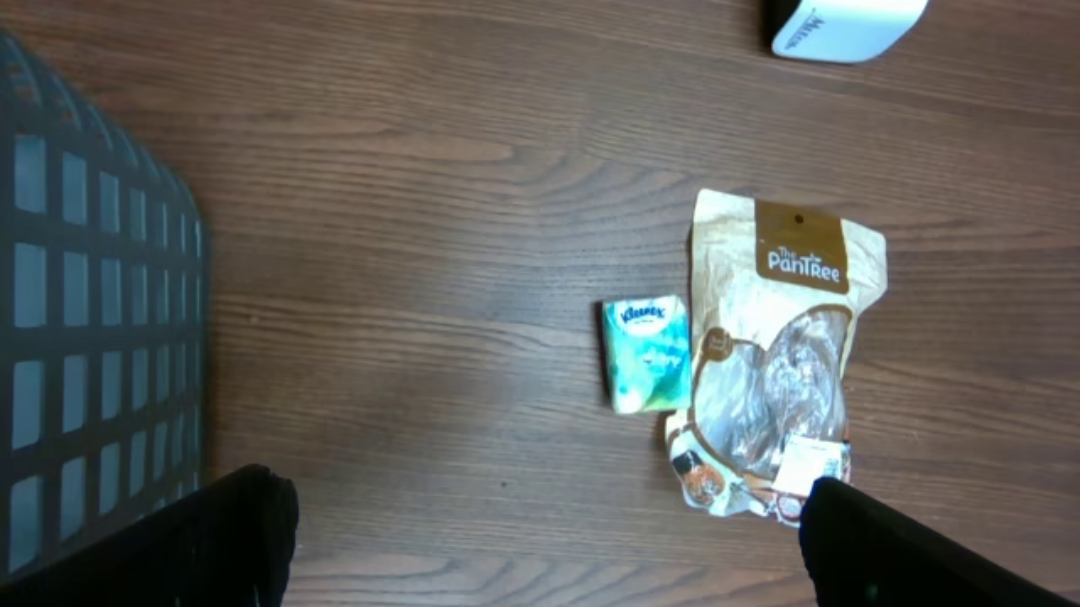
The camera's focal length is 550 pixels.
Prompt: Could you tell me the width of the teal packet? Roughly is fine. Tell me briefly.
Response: 5 cm wide.

